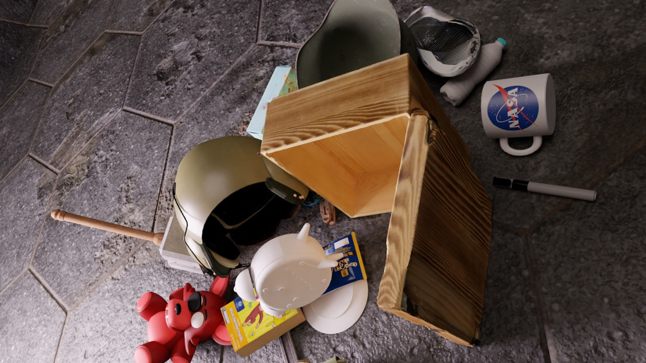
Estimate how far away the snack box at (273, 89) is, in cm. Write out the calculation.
Edge pixels: (291, 67), (256, 138)
Physical size ≈ 17.9 cm
Apparent size = √((291 − 256)² + (138 − 67)²) = 79 px
Focal length ≈ 460 px
Depth = focal length × physical size ÷ apparent size = 460 × 17.9 ÷ 79 = 104.2 cm
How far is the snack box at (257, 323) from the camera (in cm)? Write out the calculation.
Edge pixels: (233, 349), (300, 309)
Physical size ≈ 14.0 cm
Apparent size = √((300 − 233)² + (349 − 309)²) = 78 px
Depth = focal length × physical size ÷ apparent size = 460 × 14.0 ÷ 78 = 82.6 cm
